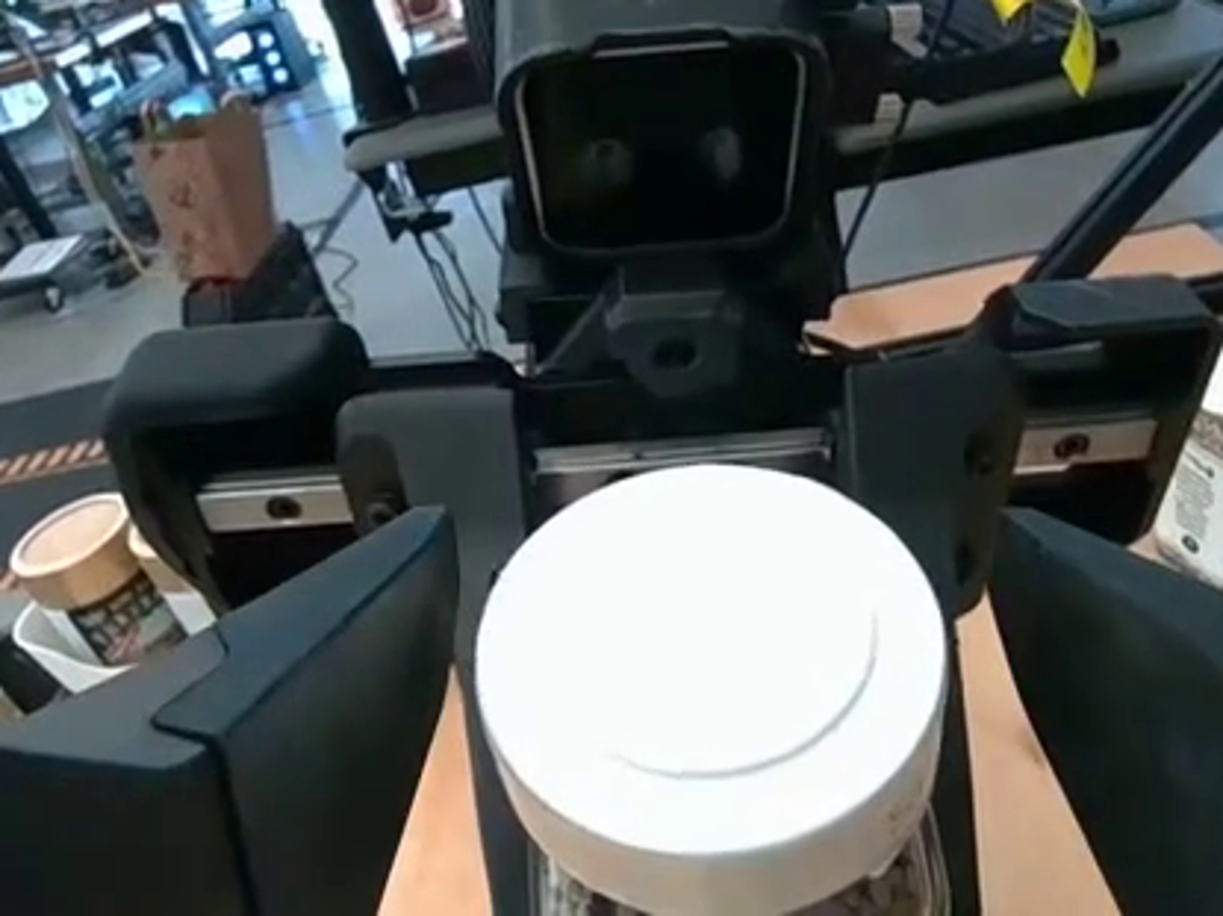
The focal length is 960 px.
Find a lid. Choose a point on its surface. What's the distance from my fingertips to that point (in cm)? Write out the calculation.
Where the fingertips would meet: pixel (730, 562), depth ≈ 11.0 cm
Lid: pixel (714, 637), depth ≈ 8.7 cm
Forward = object depth − fingertip depth = 8.7 − 11.0 = -2.3 cm
Right of the fingertips ≈ -0.3 cm
Down from the fingertips ≈ 0.3 cm
Straight-line distance = √(forward² + right² + down²) = √((-2.3)² + (-0.3)² + 0.3²) = 2.3 cm
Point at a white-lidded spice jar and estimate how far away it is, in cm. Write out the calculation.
Position in the image: (81, 572)
Opposite edges: (41, 611), (140, 565)
Size in the image = √((140 − 41)² + (611 − 565)²) = 109 px
Actual size ≈ 5.2 cm
Distance from the camera = focal length × actual size ÷ size in the image = 960 × 5.2 ÷ 109 = 45.8 cm
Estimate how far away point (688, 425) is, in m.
0.172
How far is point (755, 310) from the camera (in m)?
0.170
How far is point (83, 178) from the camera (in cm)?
378.5
